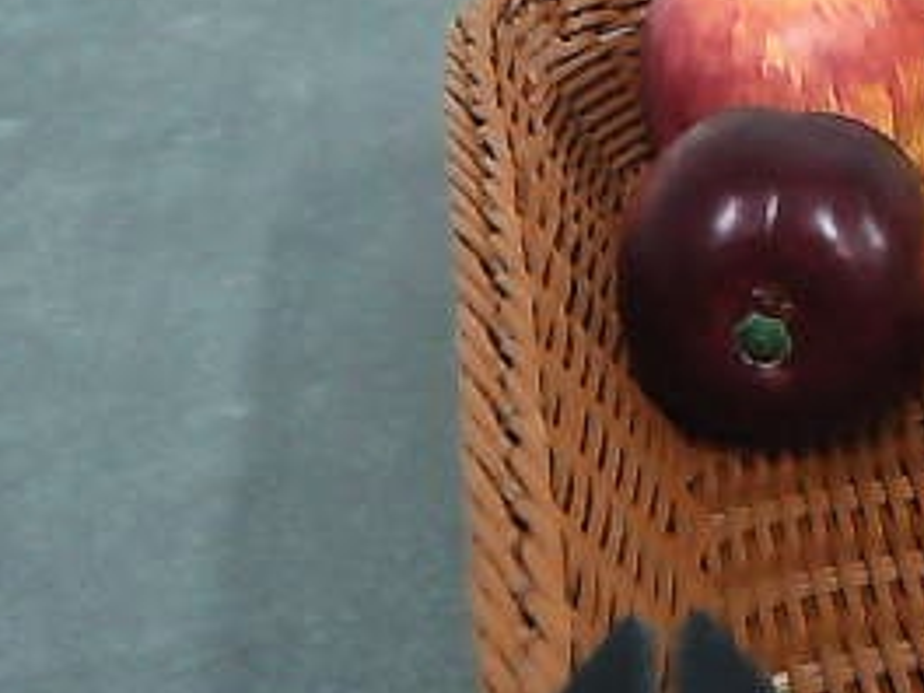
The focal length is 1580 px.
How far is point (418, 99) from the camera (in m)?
0.490
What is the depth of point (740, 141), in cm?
29.8
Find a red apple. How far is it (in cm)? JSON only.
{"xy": [792, 15], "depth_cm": 33.7}
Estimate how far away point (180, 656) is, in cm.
29.9
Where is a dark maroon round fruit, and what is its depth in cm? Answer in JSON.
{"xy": [785, 243], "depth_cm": 28.6}
